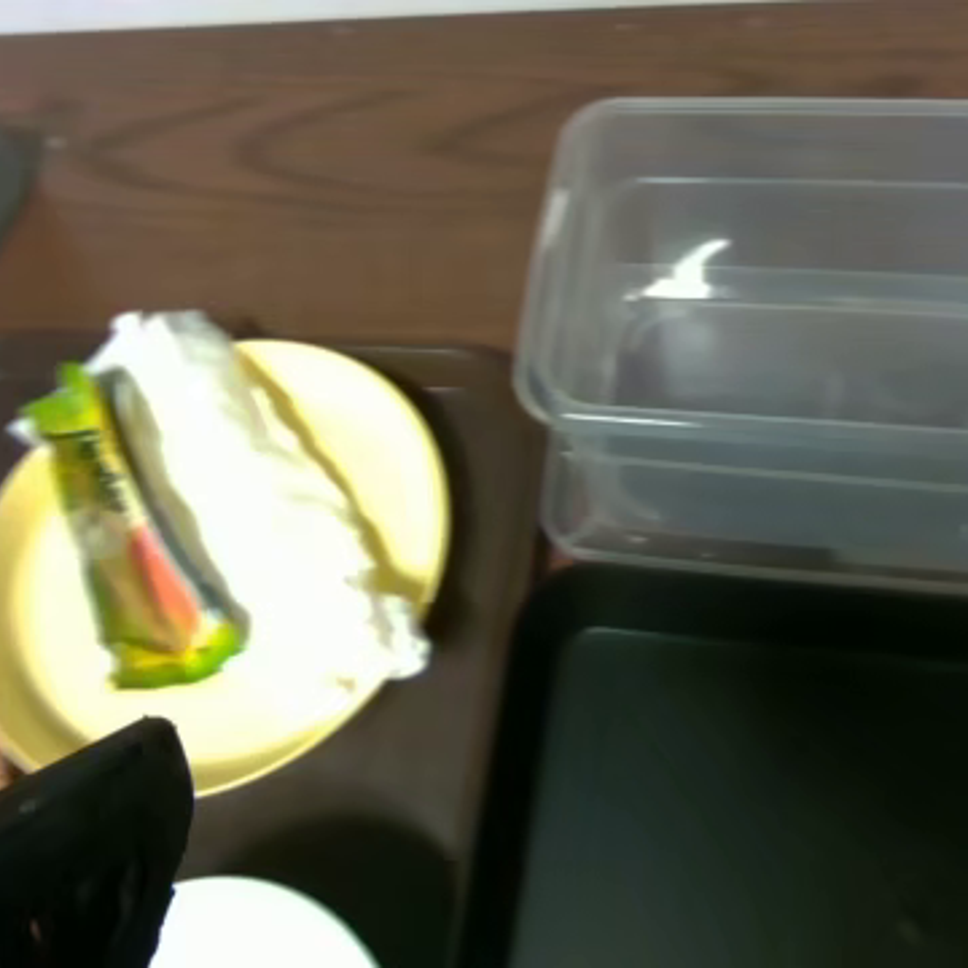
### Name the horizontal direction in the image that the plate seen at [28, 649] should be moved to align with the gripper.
Right

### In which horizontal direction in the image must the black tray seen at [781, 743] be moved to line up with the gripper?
Left

